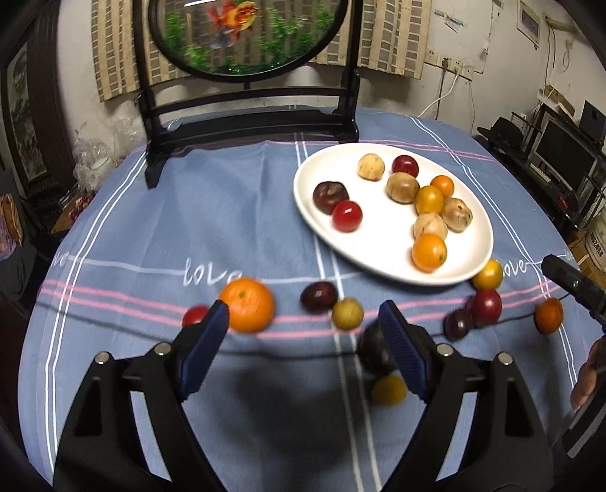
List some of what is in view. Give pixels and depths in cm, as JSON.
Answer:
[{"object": "black framed goldfish screen", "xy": [249, 125], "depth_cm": 35.0}, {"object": "orange fruit", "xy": [248, 304], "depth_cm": 16.1}]

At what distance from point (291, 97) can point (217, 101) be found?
0.712m

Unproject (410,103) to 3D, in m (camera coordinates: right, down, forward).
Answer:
(0.523, -0.665, 0.898)

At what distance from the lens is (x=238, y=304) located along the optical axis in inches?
6.29

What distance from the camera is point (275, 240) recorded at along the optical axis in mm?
232

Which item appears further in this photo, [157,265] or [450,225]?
[450,225]

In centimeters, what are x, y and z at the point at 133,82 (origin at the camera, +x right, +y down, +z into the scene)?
(-70.7, -65.8, 60.1)

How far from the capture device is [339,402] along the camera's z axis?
0.140 m

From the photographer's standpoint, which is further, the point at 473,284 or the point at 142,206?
the point at 142,206

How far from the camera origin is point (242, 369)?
0.153 metres

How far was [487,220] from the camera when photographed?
0.229 m

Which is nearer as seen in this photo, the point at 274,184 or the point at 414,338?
the point at 414,338

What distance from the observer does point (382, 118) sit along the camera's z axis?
1.562ft

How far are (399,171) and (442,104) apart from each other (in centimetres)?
101.2

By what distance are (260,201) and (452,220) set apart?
0.231 meters

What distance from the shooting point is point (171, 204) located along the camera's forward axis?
10.56 inches

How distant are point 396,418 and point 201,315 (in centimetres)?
17.0

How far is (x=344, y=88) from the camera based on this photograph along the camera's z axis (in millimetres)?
327
